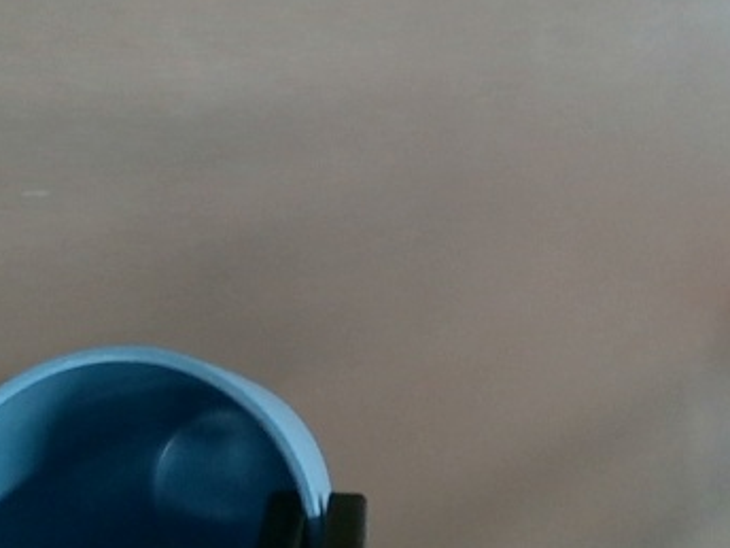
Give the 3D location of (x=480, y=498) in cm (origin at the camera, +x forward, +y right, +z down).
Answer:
(46.7, 6.6, 12.7)

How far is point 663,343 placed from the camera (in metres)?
0.580

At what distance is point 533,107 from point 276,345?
0.209 meters

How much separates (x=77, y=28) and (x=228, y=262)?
109 millimetres

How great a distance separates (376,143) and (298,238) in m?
0.064

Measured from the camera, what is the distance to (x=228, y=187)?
34.4cm

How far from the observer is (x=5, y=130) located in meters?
0.286

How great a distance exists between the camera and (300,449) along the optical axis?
15.9 cm

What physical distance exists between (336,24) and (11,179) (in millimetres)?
160

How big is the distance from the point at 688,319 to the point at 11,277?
1.559 feet

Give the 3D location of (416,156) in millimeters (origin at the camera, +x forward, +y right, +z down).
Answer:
(412, 26, -59)

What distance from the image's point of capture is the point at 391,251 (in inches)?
16.01

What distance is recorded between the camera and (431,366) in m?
0.433

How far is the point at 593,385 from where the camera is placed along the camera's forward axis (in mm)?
529

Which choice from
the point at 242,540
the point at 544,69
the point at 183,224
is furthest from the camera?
the point at 544,69

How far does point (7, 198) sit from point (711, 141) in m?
0.494

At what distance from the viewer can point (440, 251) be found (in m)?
0.429

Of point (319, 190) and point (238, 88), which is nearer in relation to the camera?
point (238, 88)

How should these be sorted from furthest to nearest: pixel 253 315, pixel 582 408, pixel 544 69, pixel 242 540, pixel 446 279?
pixel 582 408 → pixel 544 69 → pixel 446 279 → pixel 253 315 → pixel 242 540

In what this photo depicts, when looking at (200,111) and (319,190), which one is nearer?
(200,111)

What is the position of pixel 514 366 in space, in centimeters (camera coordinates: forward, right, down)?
(47.6, 8.6, 5.3)

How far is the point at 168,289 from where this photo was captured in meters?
0.332

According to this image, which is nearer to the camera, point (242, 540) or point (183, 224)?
point (242, 540)
